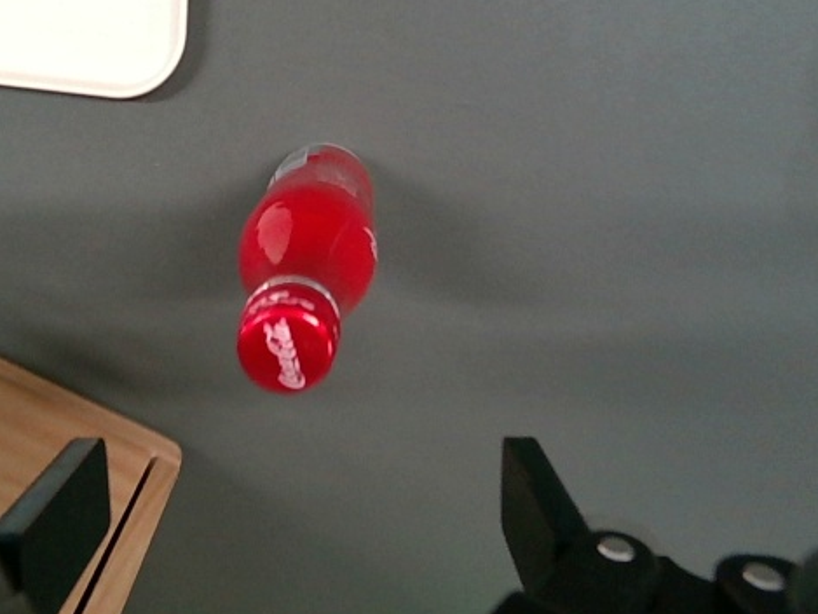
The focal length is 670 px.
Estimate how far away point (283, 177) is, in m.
0.293
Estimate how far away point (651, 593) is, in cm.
8.7
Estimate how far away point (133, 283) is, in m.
0.366
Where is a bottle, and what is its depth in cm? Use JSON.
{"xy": [306, 246], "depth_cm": 21.8}
